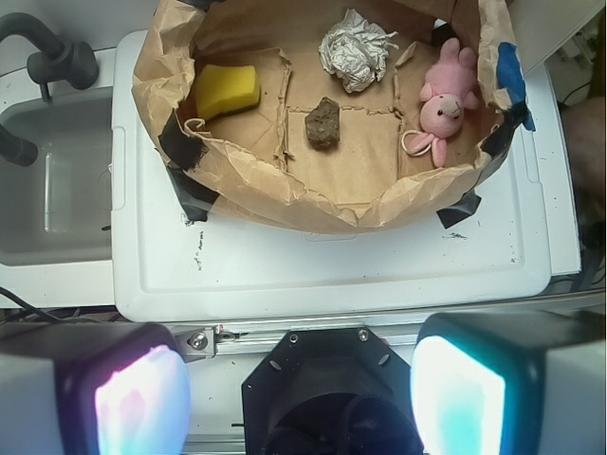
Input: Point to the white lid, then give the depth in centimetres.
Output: x=333, y=264, 28.2 cm
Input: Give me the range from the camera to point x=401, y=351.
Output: 27.6 cm
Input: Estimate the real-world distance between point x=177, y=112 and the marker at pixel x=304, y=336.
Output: not found
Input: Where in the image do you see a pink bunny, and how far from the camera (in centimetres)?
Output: x=444, y=102, 25.5 cm
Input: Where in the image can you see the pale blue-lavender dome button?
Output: not visible
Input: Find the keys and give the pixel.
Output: not in the image
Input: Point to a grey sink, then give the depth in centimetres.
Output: x=56, y=179, 37.2 cm
